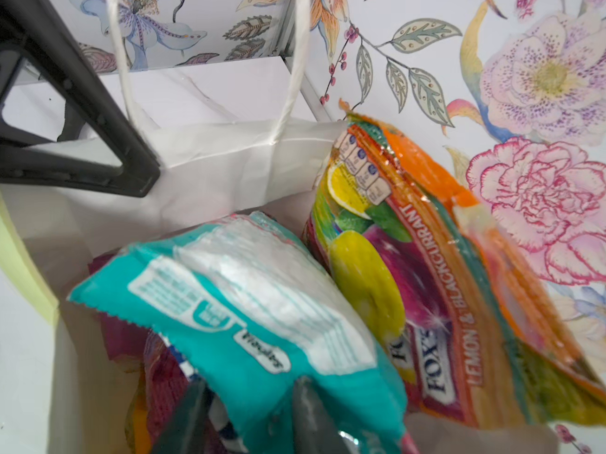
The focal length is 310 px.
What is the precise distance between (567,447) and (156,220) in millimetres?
509

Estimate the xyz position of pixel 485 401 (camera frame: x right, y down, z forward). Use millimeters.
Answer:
(64, 59, 129)

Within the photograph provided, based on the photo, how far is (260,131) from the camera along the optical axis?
150mm

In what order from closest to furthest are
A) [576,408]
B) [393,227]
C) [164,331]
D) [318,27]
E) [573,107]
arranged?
1. [164,331]
2. [576,408]
3. [393,227]
4. [573,107]
5. [318,27]

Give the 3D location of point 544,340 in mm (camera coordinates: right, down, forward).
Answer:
(76, 34, 118)

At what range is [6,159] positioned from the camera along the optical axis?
0.306ft

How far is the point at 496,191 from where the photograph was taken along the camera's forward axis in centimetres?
40.0

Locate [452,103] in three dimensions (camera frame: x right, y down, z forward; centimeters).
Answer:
(17.3, -13.9, 40.8)

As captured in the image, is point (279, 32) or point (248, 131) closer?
point (248, 131)

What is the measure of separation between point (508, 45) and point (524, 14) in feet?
0.083

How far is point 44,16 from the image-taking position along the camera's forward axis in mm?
78

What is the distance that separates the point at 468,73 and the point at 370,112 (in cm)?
14.3

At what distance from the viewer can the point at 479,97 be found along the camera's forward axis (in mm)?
385

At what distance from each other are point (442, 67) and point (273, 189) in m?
0.331

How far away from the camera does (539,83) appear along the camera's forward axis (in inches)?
13.49

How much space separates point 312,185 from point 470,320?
9.9 cm

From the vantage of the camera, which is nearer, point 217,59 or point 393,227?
point 393,227

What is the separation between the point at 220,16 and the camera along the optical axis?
49.8cm

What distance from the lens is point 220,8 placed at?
48.5 cm

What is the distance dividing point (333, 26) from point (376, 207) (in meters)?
0.467

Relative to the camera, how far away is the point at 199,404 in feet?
0.261

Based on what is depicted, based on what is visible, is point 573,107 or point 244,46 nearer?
point 573,107

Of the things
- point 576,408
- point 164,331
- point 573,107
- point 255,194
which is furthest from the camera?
point 573,107
